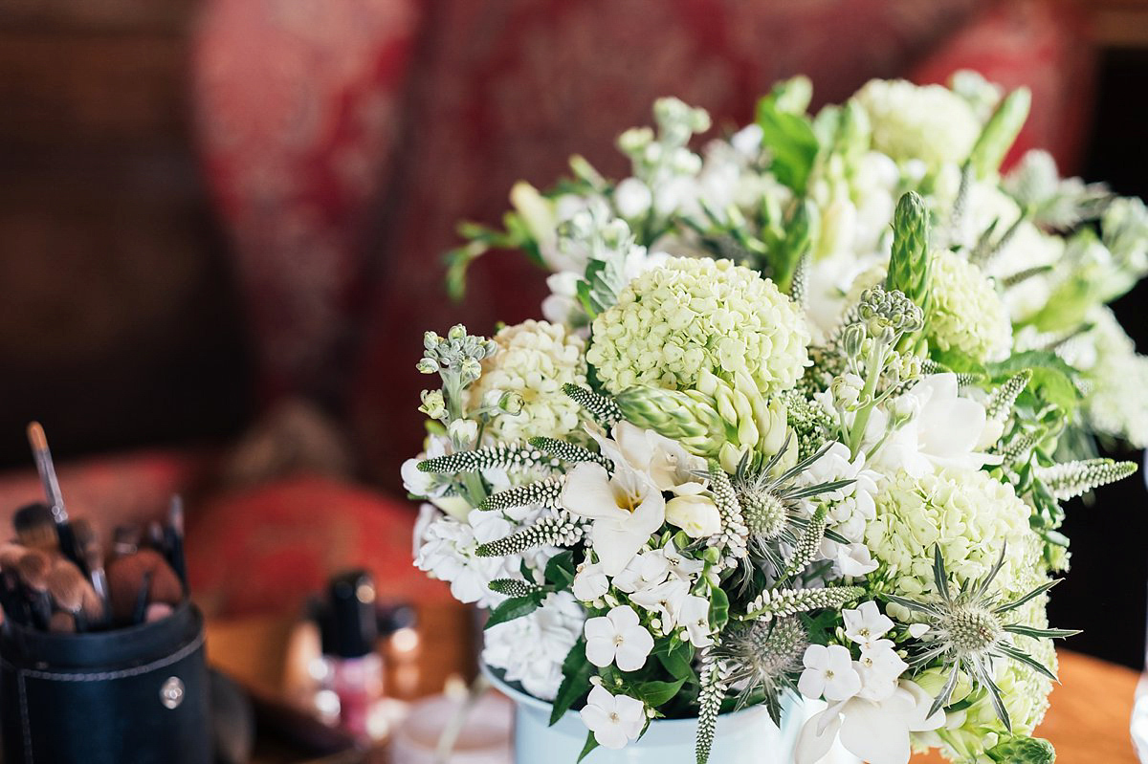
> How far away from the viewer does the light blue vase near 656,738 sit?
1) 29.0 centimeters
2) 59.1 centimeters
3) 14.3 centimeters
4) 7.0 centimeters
2)
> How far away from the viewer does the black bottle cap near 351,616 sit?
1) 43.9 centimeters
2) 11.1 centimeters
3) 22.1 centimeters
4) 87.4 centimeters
4)
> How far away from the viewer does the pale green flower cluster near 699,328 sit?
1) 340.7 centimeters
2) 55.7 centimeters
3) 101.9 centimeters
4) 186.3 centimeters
2)
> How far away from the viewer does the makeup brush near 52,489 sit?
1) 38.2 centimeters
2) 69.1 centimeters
2)
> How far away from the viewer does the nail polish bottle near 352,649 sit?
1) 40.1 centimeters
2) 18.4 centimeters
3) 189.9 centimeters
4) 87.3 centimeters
4)
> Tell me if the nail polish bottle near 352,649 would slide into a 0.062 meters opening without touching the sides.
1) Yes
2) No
1)
